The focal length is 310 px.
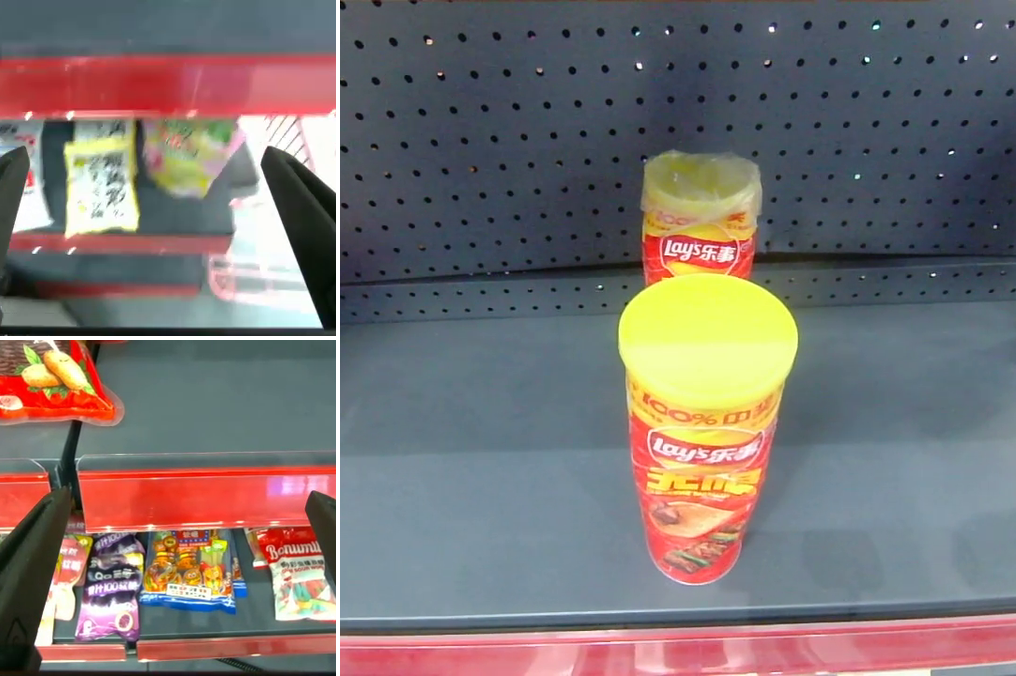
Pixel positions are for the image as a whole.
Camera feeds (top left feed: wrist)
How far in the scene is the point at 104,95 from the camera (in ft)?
0.741

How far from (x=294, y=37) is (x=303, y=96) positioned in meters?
0.044

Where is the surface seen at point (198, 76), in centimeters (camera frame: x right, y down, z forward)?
(2.1, -6.6, 22.6)

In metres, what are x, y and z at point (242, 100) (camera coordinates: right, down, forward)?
(0.055, -0.052, 0.243)

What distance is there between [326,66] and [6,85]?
22.7cm

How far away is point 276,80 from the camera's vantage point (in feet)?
0.766

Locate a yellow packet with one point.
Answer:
(100, 187)

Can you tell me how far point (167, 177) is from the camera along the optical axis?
0.487 meters

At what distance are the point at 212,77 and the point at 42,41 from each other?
122 millimetres

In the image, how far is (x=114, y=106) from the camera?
0.767 feet

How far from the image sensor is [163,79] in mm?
223

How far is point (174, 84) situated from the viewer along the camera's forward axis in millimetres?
227

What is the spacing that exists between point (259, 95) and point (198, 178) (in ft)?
0.825

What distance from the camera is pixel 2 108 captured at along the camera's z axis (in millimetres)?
221

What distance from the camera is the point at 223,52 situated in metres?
0.215
